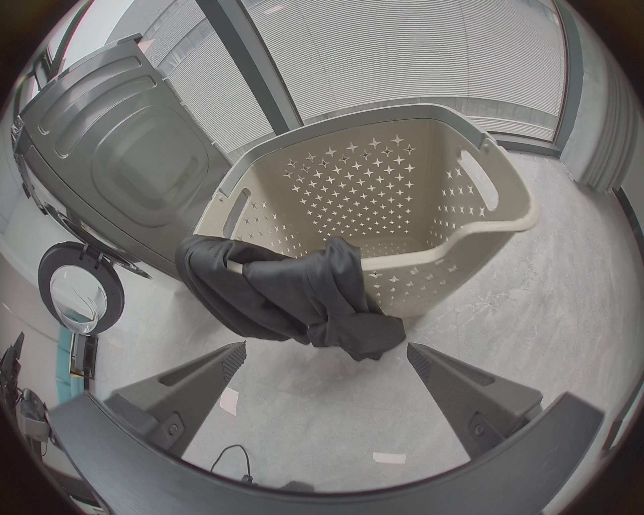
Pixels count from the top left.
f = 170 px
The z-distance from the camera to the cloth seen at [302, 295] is 6.4 inches.
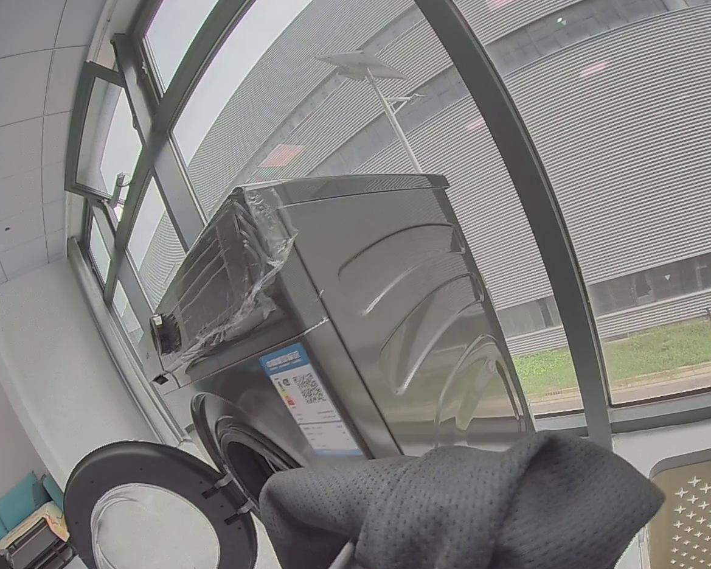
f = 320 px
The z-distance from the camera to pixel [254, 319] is 10.1 inches.
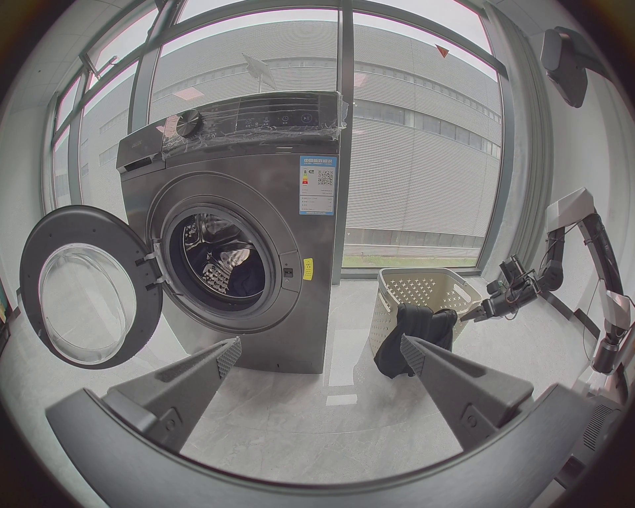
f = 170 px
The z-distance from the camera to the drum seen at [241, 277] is 22.5 inches.
